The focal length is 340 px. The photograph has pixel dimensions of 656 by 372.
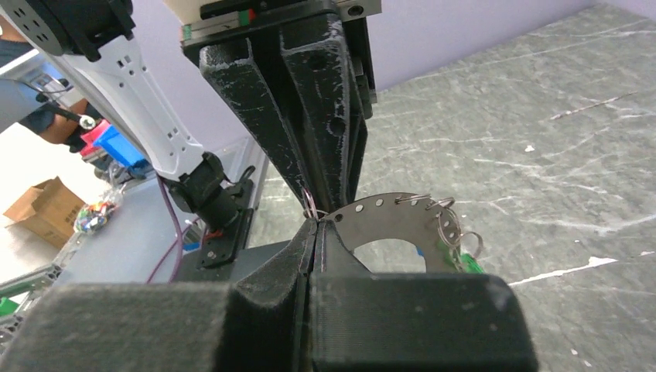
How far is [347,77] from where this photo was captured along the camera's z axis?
0.438 ft

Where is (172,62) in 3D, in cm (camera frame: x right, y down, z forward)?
(-34.6, -26.2, 71.7)

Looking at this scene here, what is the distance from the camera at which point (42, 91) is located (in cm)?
85.6

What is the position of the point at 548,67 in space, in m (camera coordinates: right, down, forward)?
(0.354, -0.192, 0.548)

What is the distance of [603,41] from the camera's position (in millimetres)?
538

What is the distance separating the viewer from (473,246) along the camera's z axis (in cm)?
37.6

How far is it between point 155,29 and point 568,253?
0.782 m

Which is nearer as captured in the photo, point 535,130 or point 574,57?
point 535,130

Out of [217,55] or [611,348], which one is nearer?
[217,55]

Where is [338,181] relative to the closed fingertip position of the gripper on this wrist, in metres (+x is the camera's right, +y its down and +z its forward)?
(0.008, -0.020, 0.013)

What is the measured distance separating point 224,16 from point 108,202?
36.75 inches

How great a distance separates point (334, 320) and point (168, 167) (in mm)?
506

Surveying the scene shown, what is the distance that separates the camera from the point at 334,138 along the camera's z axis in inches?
5.93

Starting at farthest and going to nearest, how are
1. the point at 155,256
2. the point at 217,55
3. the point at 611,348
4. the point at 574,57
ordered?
the point at 155,256 → the point at 574,57 → the point at 611,348 → the point at 217,55

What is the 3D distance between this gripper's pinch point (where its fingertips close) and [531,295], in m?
0.268

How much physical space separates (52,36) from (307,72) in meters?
0.339

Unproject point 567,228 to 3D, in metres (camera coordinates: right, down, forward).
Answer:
(0.243, 0.045, 0.346)

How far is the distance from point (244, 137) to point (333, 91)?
751 millimetres

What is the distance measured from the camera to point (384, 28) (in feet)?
2.199

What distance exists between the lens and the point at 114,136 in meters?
1.012

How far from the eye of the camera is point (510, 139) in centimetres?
47.0

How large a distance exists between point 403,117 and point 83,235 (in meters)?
0.833

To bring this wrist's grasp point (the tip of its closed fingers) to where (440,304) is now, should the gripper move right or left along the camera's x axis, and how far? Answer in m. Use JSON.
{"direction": "right", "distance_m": 0.016}

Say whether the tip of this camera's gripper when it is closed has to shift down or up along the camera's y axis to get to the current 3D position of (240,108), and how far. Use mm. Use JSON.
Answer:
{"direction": "up", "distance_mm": 50}

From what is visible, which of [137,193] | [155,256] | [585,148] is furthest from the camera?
[137,193]

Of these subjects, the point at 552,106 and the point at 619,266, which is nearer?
the point at 619,266

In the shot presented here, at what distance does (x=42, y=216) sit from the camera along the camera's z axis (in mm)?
2155
